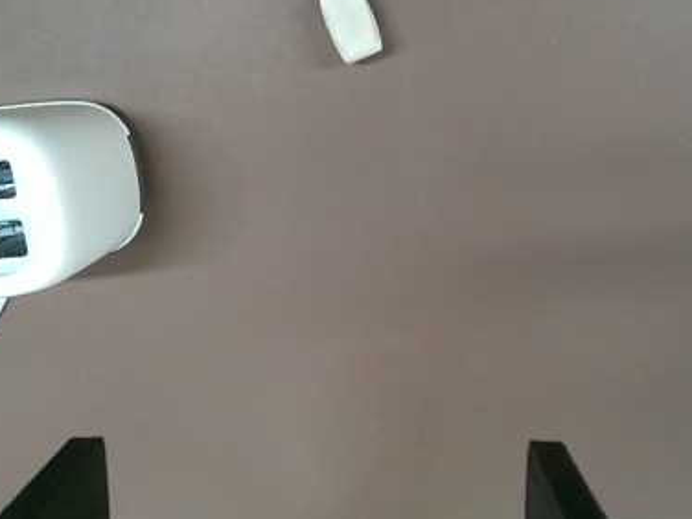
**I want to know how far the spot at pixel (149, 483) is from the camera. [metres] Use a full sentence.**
The image puts the spot at pixel (149, 483) at a depth of 0.723 meters.

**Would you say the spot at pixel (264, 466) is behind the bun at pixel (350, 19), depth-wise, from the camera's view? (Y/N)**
Y

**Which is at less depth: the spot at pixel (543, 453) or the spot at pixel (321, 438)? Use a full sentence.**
Comparing the spot at pixel (543, 453) with the spot at pixel (321, 438), the nearer to the camera is the spot at pixel (543, 453).

